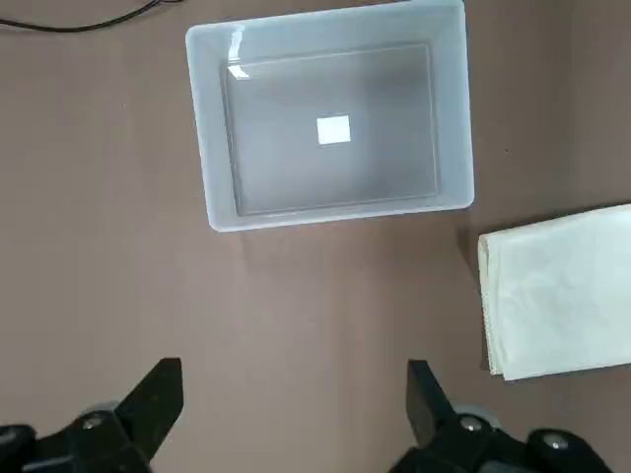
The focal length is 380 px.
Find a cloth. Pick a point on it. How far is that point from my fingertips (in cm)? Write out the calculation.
Where the fingertips would meet: at (297, 365), depth ≈ 15.6 cm
Cloth: at (555, 276), depth ≈ 55.8 cm
Ahead = object depth - fingertip depth = 55.8 - 15.6 = 40.2 cm
Right of the fingertips ≈ 35.9 cm
Down from the fingertips ≈ 0.0 cm
Total distance = sqrt(ahead^2 + right^2 + down^2) = sqrt(40.2^2 + 35.9^2 + 0.0^2) = 53.9 cm
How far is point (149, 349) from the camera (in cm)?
59.7
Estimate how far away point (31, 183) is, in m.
0.57
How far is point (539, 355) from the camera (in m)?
0.57
